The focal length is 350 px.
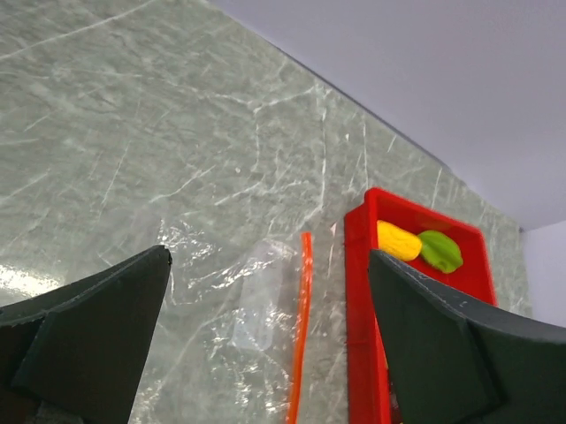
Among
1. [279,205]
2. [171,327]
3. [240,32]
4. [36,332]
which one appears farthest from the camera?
[240,32]

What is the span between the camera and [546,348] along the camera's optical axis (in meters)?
0.05

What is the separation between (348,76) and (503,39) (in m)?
0.25

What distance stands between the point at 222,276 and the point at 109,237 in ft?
0.44

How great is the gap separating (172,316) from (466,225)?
52.0 centimetres

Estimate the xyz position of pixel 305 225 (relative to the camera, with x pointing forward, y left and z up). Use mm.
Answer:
(519, -36, -17)

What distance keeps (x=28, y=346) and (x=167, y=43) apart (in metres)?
0.52

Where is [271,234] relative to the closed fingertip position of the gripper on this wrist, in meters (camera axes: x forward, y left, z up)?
(0.332, 0.008, -0.010)

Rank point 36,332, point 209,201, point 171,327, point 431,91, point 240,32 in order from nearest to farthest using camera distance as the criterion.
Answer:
point 36,332, point 171,327, point 209,201, point 240,32, point 431,91

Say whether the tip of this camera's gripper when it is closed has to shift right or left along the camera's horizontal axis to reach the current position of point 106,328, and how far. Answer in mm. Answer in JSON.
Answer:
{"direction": "left", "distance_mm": 44}

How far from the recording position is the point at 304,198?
0.54 m

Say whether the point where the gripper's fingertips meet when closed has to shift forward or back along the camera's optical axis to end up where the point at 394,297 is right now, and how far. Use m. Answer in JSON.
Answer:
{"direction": "back", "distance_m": 0.034}

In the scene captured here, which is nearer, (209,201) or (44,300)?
(44,300)

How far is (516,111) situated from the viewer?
25.41 inches

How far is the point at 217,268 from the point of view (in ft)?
1.38

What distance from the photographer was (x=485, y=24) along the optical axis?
52.5 centimetres

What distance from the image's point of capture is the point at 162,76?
47.0cm

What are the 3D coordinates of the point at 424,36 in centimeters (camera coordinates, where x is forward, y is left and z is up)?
(56.1, -23.4, 29.1)

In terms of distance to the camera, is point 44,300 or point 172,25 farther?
point 172,25

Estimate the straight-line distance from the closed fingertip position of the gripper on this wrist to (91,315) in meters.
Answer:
0.07

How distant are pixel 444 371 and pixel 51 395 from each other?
0.290ft

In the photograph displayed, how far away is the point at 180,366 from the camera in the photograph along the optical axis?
0.36 meters

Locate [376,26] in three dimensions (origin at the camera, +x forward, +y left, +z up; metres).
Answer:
(0.564, -0.155, 0.308)

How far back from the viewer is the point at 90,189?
0.37m

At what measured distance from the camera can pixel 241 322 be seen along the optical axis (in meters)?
0.42

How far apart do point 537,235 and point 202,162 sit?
2.969 ft

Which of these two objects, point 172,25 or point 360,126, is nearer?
point 172,25
